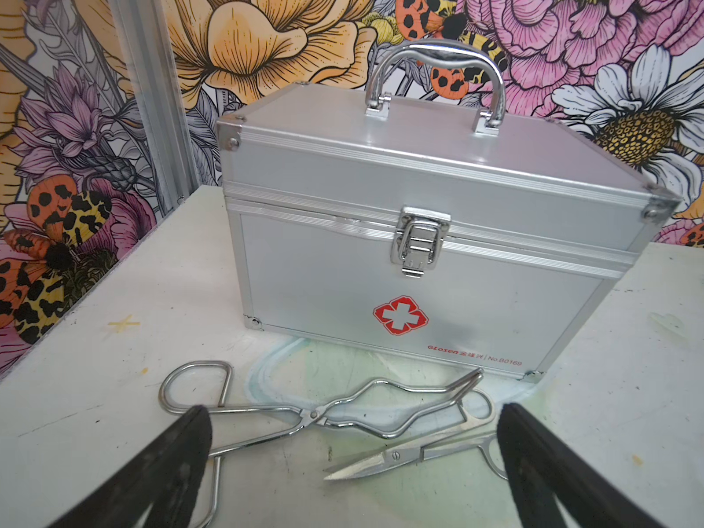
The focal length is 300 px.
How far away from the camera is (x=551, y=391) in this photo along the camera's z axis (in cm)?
23.5

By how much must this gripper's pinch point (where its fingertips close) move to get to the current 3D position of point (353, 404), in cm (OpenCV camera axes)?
(-0.1, 4.5, 11.5)

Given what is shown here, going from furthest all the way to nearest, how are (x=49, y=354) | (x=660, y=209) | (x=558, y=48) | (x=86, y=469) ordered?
(x=558, y=48)
(x=49, y=354)
(x=86, y=469)
(x=660, y=209)

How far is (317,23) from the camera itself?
13.57 inches

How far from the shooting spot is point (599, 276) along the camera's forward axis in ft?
0.573

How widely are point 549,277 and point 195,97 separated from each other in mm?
463

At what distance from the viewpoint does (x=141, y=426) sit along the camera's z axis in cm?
18.7

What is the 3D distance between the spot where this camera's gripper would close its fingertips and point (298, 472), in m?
0.109

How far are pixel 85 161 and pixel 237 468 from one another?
33.0 cm

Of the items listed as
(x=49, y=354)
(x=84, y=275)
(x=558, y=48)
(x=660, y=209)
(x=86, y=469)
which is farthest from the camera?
(x=558, y=48)

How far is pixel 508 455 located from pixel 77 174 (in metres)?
0.415

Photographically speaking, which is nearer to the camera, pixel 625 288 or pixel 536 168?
pixel 536 168

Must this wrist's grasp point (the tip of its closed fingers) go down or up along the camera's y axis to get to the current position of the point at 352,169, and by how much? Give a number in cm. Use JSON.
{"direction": "up", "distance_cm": 9.6}

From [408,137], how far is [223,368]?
0.196 meters

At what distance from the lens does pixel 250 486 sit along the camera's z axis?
17.0 cm

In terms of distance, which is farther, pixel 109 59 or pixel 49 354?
pixel 109 59

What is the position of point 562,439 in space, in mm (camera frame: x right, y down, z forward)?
(148, 115, 208)

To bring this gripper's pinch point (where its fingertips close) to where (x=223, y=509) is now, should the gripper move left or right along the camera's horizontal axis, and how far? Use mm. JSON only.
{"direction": "left", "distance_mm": 70}

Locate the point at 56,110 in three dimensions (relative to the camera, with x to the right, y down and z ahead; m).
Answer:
(-0.276, -0.135, 0.279)

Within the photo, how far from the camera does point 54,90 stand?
10.81 inches

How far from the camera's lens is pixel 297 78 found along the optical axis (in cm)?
37.9

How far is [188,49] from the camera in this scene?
37.3 centimetres

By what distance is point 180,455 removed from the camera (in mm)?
81

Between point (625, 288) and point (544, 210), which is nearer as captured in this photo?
point (544, 210)

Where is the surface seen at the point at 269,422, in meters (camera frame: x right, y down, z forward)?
(-0.053, 0.096, 0.196)

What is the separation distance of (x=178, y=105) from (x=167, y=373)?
355 mm

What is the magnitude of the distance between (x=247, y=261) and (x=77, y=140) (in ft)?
0.838
